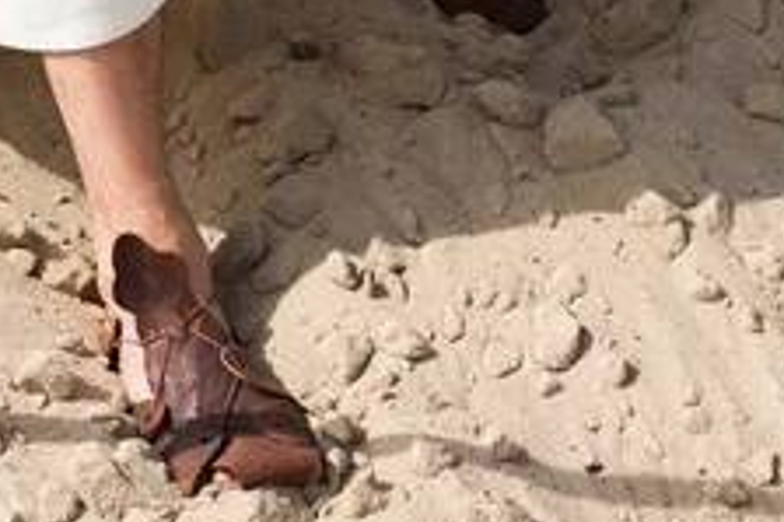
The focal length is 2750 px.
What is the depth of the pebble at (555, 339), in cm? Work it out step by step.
Endpoints: (557, 305), (557, 373)
Physical size ≈ 6.4 cm
Size in pixels = 373 - 305 = 68 px
Distance = focal length · physical size / size in pixels = 2750 · 6.4 / 68 = 258.8 cm
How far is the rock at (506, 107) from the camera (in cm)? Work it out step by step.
Endpoints: (472, 93), (546, 114)
Physical size ≈ 7.8 cm
Size in pixels = √((546 - 472)² + (114 - 93)²) = 77 px
Distance = focal length · physical size / size in pixels = 2750 · 7.8 / 77 = 278.6 cm
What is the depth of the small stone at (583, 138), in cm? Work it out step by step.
Endpoints: (541, 136), (622, 136)
Physical size ≈ 8.2 cm
Size in pixels = 622 - 541 = 81 px
Distance = focal length · physical size / size in pixels = 2750 · 8.2 / 81 = 278.4 cm
